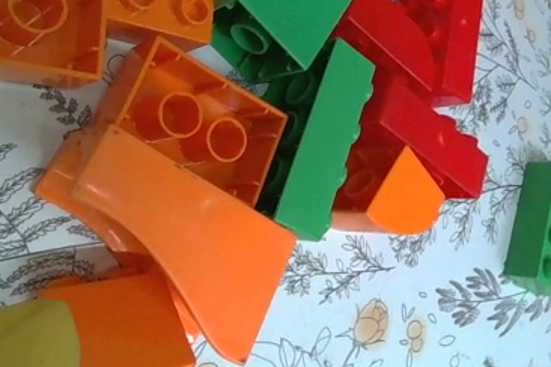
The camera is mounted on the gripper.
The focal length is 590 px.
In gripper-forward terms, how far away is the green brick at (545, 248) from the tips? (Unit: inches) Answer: 6.4 inches in the pointing direction.
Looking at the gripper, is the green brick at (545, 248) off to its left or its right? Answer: Right, as far as I can tell.
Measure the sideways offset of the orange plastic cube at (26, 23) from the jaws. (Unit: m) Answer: 0.082 meters to the left, more or less.
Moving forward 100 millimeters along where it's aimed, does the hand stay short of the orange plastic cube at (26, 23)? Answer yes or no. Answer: No.
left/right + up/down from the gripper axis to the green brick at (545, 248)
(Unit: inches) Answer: Go 3.6 inches to the right and 4.6 inches down.
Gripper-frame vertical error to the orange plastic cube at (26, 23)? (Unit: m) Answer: You'd move 0.028 meters up.
